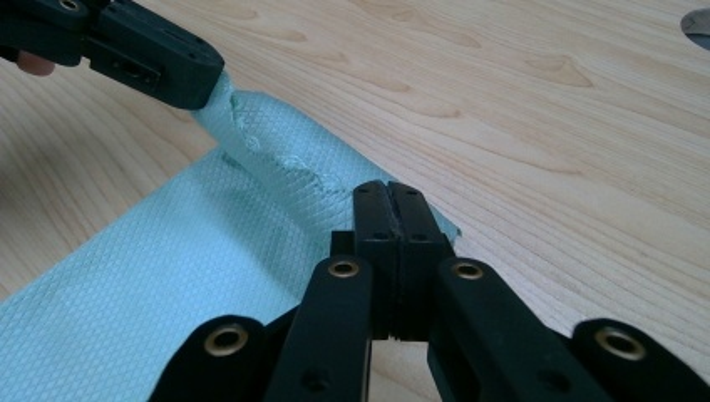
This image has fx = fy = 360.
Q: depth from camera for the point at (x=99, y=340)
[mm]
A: 145 mm, roughly.
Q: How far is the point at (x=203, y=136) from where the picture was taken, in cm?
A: Somewhere near 20.1 cm.
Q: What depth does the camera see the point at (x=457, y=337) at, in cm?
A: I'd estimate 6.3 cm.
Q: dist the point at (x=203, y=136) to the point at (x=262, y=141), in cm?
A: Straight line: 7.2 cm.
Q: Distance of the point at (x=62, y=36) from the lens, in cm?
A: 11.0 cm, roughly.
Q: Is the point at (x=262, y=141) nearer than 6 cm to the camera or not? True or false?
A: false
